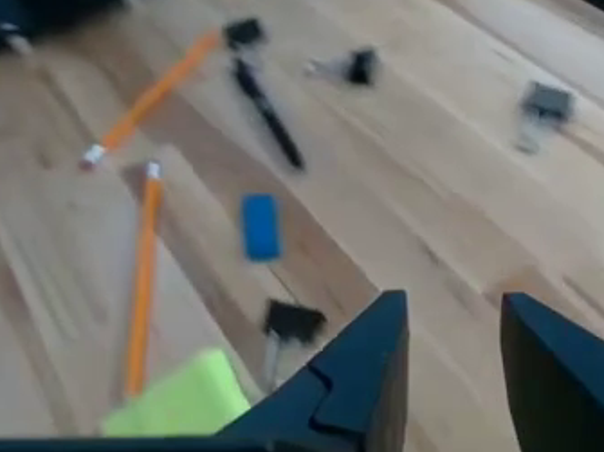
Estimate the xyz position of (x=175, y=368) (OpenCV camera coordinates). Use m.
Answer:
(-0.070, 0.081, 0.354)

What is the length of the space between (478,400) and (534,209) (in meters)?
0.136

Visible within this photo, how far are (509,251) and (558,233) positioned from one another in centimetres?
3.5

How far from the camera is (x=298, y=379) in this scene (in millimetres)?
73

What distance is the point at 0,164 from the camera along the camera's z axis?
1.607 feet

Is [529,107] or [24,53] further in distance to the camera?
[24,53]

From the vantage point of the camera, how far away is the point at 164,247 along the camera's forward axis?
409 millimetres

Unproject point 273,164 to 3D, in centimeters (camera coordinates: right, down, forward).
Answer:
(-1.9, -4.5, 43.6)

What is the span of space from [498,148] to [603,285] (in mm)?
127

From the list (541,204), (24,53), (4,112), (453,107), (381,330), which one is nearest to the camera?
(381,330)

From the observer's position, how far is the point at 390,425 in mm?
80

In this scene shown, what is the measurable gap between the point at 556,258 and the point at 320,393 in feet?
1.037

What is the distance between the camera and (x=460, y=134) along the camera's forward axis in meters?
0.421

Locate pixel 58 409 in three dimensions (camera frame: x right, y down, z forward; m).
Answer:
(-0.132, 0.102, 0.353)

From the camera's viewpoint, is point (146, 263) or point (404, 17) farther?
point (404, 17)

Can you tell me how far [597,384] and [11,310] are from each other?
15.78 inches

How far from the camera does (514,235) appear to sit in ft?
1.180

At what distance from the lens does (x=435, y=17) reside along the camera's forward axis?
0.511 metres

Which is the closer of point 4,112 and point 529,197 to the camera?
point 529,197

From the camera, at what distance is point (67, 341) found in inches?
14.95

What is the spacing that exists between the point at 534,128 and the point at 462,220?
0.332 ft

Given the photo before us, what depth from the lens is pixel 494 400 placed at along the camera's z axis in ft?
0.990

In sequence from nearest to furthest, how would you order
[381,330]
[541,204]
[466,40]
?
[381,330]
[541,204]
[466,40]
